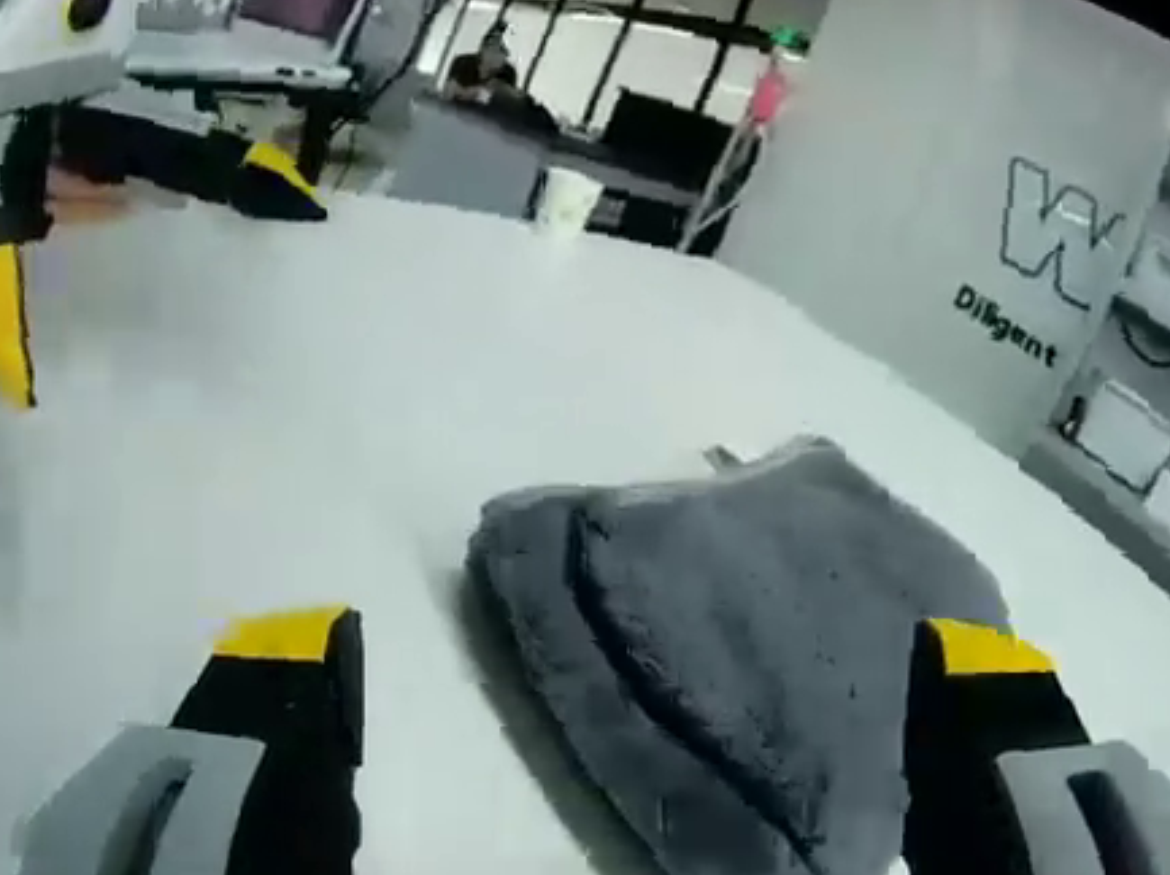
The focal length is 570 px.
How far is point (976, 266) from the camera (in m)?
2.095
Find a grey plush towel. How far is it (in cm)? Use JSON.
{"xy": [709, 633], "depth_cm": 15.3}
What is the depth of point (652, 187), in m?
2.565
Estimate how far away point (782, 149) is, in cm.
256.9
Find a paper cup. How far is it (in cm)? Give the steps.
Position in the image: (571, 195)
Endpoints: (558, 236), (577, 171)
Span in pixels = √((577 − 558)² + (236 − 171)²) = 68 px
Actual span ≈ 8.3 cm
Depth = focal length × actual span / span in pixels = 570 × 8.3 / 68 = 69.6 cm
